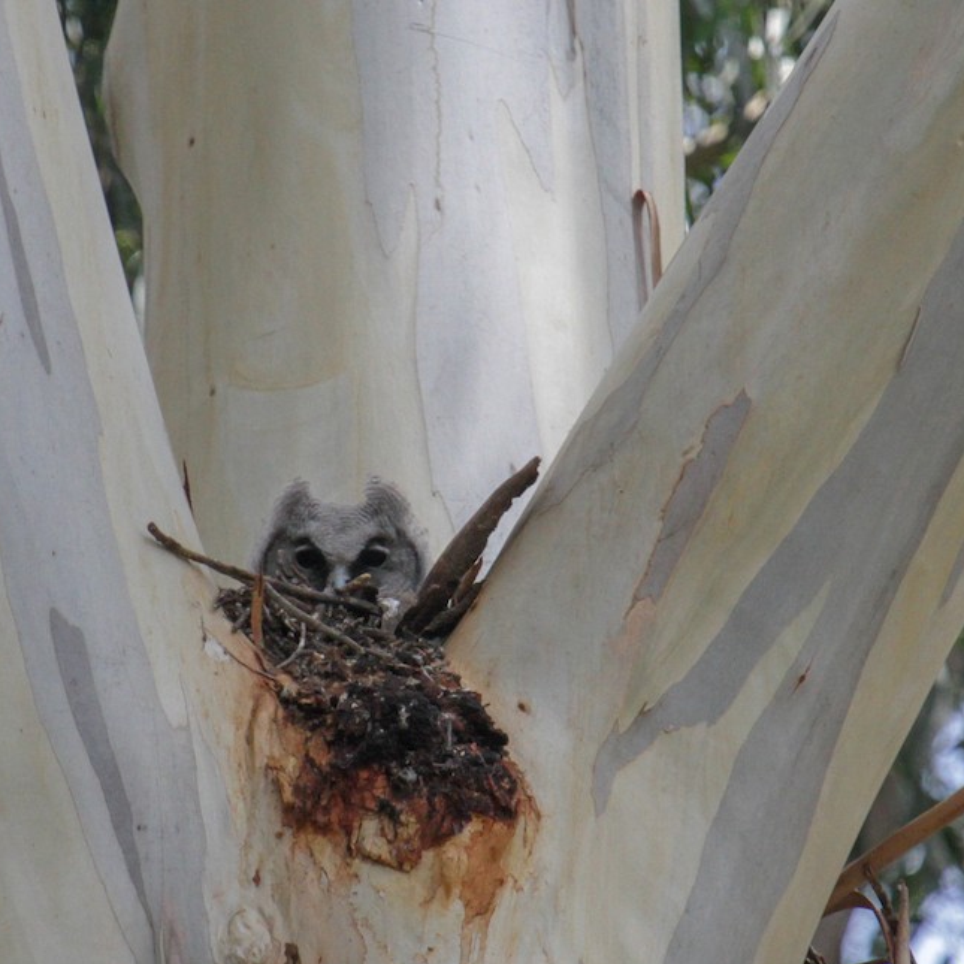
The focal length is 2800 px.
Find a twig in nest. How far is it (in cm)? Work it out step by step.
Location: (250, 577)
Endpoints: (150, 535), (375, 613)
Size in pixels = sqrt((375 - 150)**2 + (613 - 535)**2) = 238 px
Real size ~ 19.7 cm
Distance from the camera = focal length * real size / size in pixels = 2800 * 19.7 / 238 = 231.8 cm
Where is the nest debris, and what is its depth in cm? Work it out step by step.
Location: (378, 700)
Endpoints: (347, 589), (426, 851)
Size in pixels = sqrt((426 - 347)**2 + (851 - 589)**2) = 274 px
Real size ~ 21.3 cm
Distance from the camera = focal length * real size / size in pixels = 2800 * 21.3 / 274 = 217.7 cm
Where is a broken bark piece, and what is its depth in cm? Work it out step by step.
Location: (464, 558)
Endpoints: (414, 632), (535, 458)
Size in pixels = sqrt((535 - 414)**2 + (632 - 458)**2) = 212 px
Real size ~ 17.9 cm
Distance from the camera = focal length * real size / size in pixels = 2800 * 17.9 / 212 = 236.4 cm
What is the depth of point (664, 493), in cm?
220.7
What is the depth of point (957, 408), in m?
2.211
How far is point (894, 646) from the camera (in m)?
2.254
